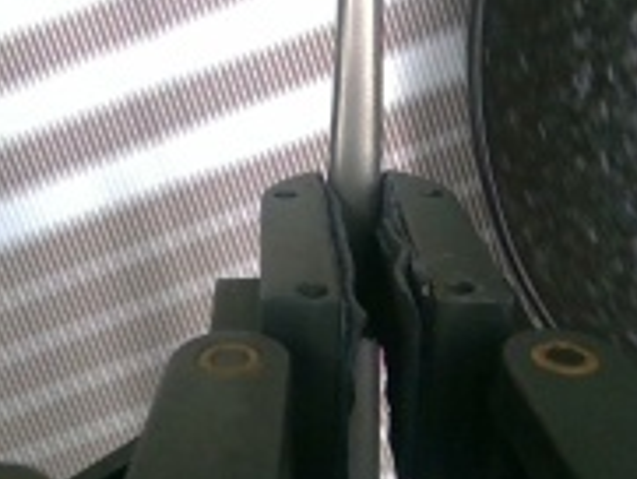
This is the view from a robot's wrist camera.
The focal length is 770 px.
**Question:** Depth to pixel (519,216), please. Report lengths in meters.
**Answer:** 0.165 meters

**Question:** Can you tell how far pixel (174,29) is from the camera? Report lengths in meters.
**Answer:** 0.171 meters

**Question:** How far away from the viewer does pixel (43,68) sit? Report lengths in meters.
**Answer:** 0.170 meters

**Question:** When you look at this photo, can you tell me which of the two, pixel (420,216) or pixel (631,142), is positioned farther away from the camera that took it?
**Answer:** pixel (631,142)

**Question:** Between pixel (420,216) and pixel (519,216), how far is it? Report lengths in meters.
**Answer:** 0.079 meters

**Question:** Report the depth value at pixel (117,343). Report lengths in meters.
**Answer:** 0.187 meters

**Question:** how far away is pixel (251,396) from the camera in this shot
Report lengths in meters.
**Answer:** 0.067 meters

